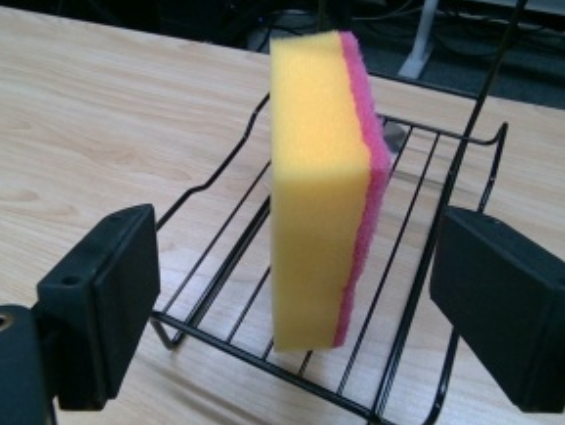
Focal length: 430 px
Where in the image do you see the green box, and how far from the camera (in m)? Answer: green box not found
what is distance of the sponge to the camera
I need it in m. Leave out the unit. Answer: 0.112
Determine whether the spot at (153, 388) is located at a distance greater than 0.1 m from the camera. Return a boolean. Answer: true
